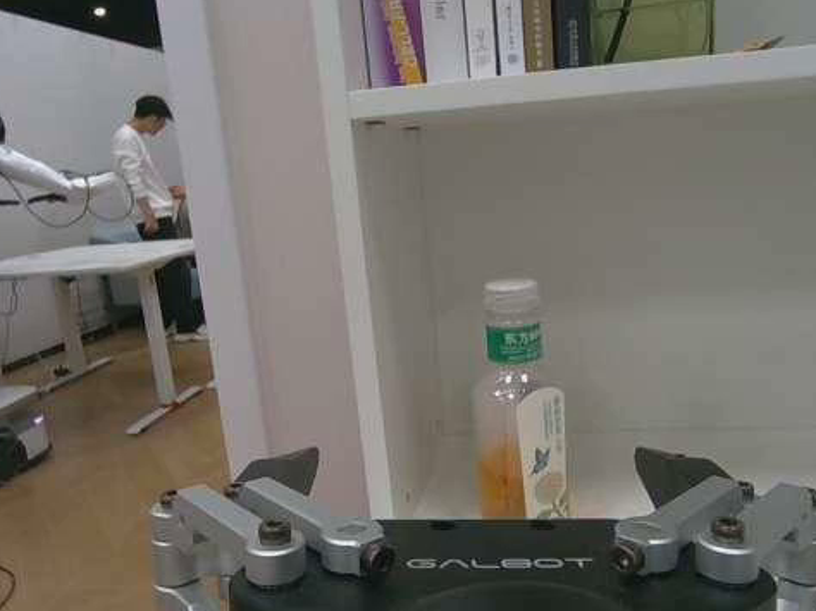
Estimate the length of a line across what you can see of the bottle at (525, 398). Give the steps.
Physical size: about 6.5 cm
Opposite edges: (474, 400), (561, 397)
Apparent size = sqrt((561 - 474)^2 + (400 - 397)^2) = 87 px
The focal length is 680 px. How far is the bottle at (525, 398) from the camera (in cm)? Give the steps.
Depth = focal length * physical size / apparent size = 680 * 6.5 / 87 = 50.8 cm
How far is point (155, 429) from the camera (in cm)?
295.3
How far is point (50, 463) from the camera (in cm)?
266.6
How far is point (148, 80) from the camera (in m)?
5.472
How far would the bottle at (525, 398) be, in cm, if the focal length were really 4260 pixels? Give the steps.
Depth = focal length * physical size / apparent size = 4260 * 6.5 / 87 = 318.3 cm
